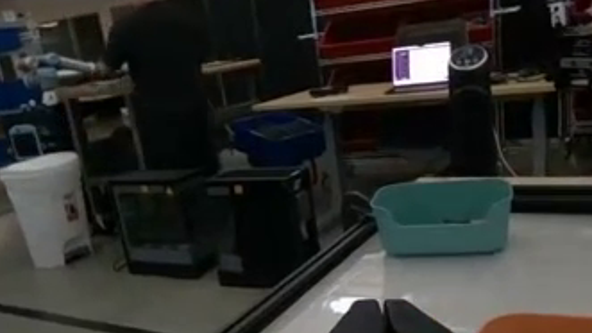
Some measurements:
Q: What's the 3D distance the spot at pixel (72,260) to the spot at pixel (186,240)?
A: Close to 3.4 ft.
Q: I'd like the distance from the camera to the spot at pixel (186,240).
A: Depth: 9.9 ft.
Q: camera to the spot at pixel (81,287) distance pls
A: Somewhere near 10.2 ft.
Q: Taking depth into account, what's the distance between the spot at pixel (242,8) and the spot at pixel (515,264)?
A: Somewhere around 13.4 ft.
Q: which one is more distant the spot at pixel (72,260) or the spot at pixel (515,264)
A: The spot at pixel (72,260) is the more distant one.
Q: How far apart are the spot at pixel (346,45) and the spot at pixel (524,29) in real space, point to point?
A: They're about 3.7 ft apart.
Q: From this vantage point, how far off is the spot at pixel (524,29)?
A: Maybe 11.7 ft.
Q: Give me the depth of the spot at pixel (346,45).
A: About 12.7 ft.
